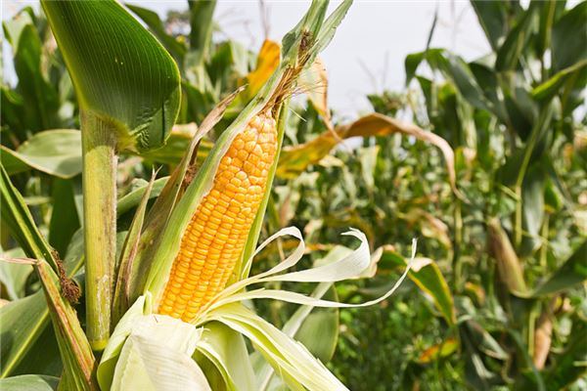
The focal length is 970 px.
Quick question, how long is the stalk sheath at pixel (x=99, y=223) (meters)? Return JSON.
Answer: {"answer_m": 0.21}
which one closer to camera, the drooping leaf at pixel (x=358, y=129) or the stalk sheath at pixel (x=99, y=223)? Return JSON.
Answer: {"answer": "stalk sheath"}
Edge to edge, how wide is the stalk sheath at pixel (x=99, y=223) (meters)? Return JSON.
Answer: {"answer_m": 0.03}
How far is the green corn leaf at pixel (x=425, y=281) from me, looking through this camera (meters)? Return JSON.
Answer: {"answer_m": 1.42}
Roughly how far is the green corn leaf at pixel (x=425, y=281) from the stalk sheath at pixel (x=99, y=223) in the actual scene (meters)? Return JSON.
Answer: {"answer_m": 0.66}
